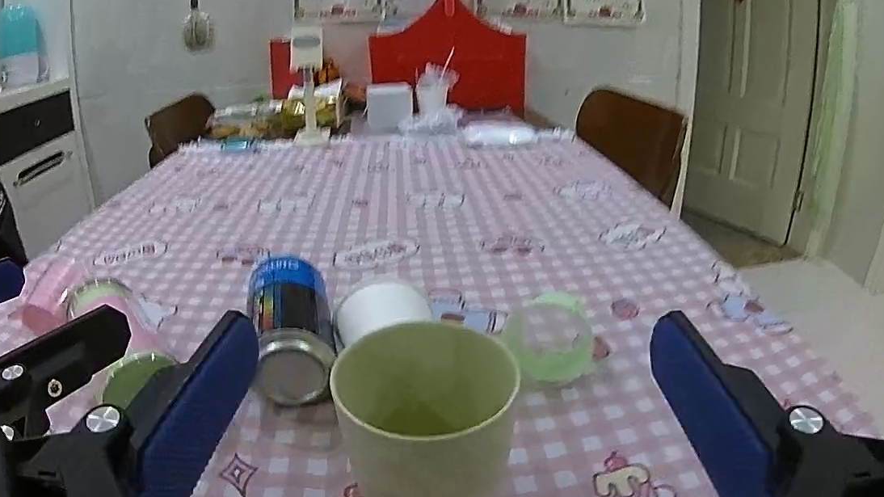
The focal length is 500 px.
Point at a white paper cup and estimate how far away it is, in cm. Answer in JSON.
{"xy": [376, 305], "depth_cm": 32.0}
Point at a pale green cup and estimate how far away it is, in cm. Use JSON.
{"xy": [425, 396], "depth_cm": 23.5}
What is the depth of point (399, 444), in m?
0.166
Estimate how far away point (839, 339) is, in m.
1.351
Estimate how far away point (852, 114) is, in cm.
167.6
